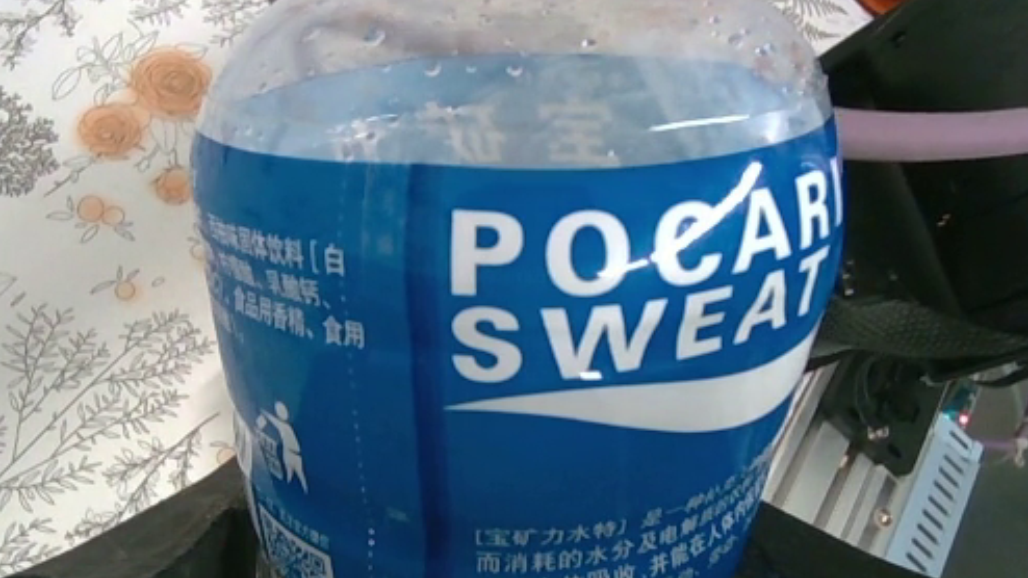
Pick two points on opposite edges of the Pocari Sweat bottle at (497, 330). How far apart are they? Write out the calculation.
Real size ≈ 5.6 cm
Edges: (217, 330), (816, 330)
Size in the image = 816 − 217 = 599 px
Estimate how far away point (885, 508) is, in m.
0.485
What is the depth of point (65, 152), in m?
0.373
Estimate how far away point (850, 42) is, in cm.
19.6
